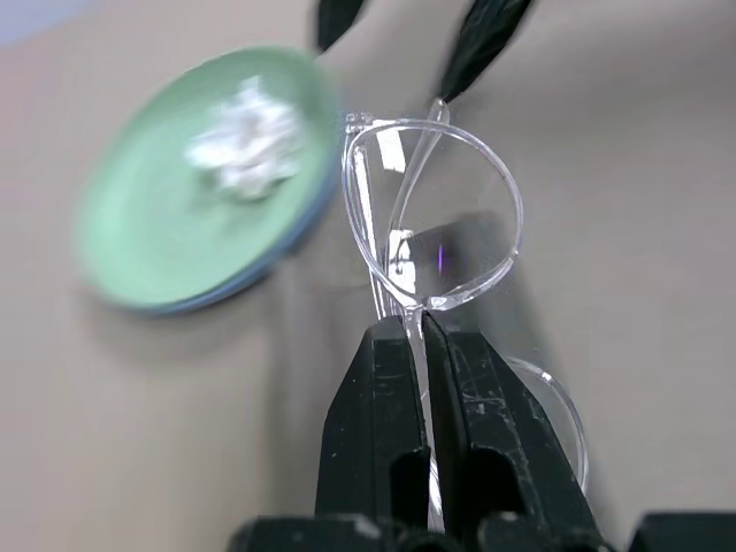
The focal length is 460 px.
[request] Would pixel x=476, y=361 be farther from the viewpoint than pixel x=148, y=199?
A. Yes
B. No
[reply] B. No
[request] Would pixel x=453, y=393 be farther from the viewpoint than pixel x=81, y=323?
A. No
B. Yes
[reply] A. No
[request] Would pixel x=174, y=186 be farther from the viewpoint than pixel x=223, y=330?
A. Yes
B. No
[reply] A. Yes
